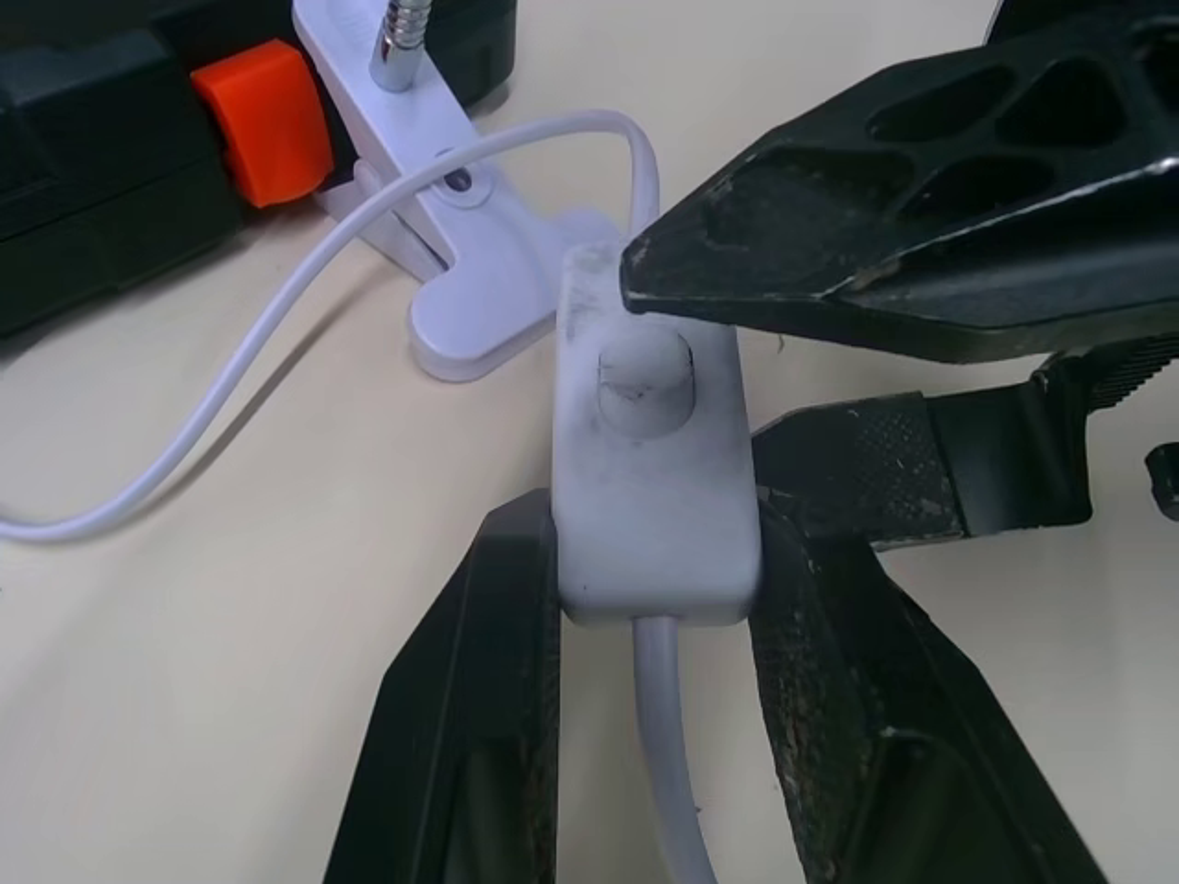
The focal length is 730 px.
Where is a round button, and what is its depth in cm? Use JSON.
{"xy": [647, 382], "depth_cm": 8.6}
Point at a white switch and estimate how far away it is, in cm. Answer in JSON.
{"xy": [654, 488], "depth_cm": 8.2}
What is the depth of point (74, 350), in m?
0.197
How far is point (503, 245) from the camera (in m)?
0.198
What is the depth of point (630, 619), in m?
0.084
